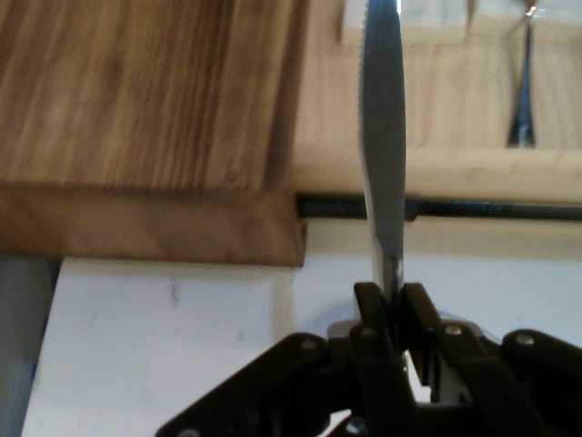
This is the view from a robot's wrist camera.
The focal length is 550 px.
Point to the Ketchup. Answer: I can't see the Ketchup here.
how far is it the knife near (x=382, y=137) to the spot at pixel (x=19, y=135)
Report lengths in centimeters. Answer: The spot at pixel (x=19, y=135) lies at a distance from the knife near (x=382, y=137) of about 28.0 centimetres.
